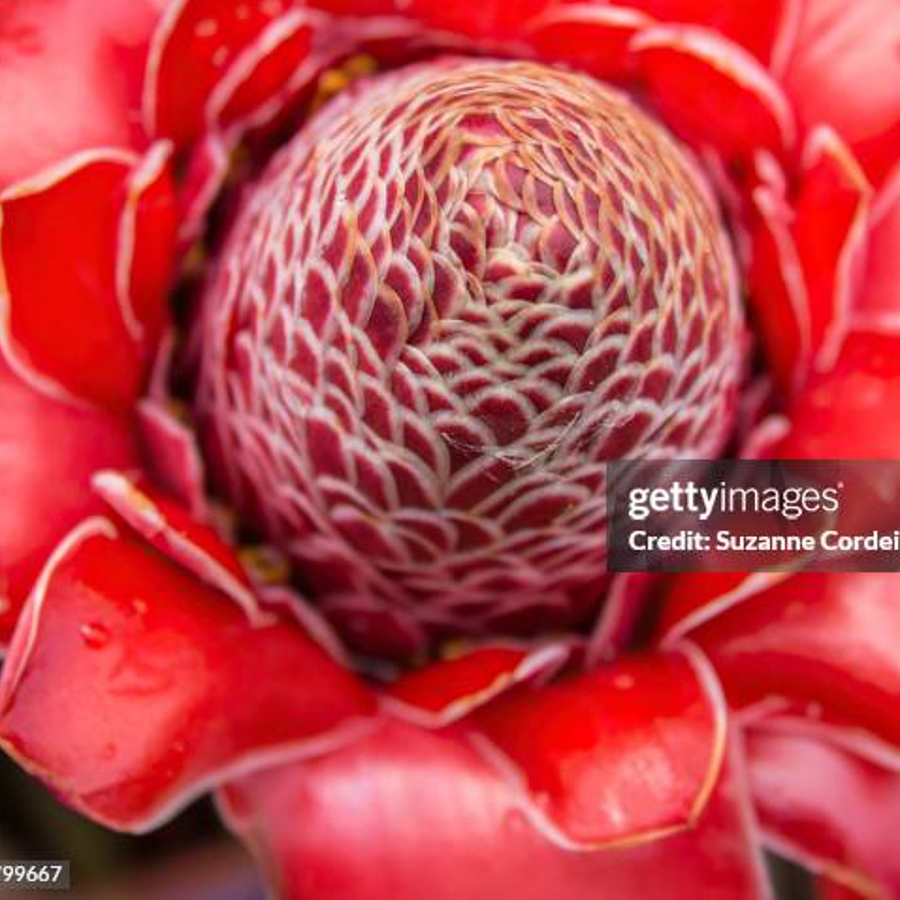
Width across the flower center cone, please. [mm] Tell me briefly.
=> About 55 mm.
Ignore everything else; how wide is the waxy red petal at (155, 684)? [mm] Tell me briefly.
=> The waxy red petal at (155, 684): about 37 mm.
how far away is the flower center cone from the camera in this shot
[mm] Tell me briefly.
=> About 216 mm.
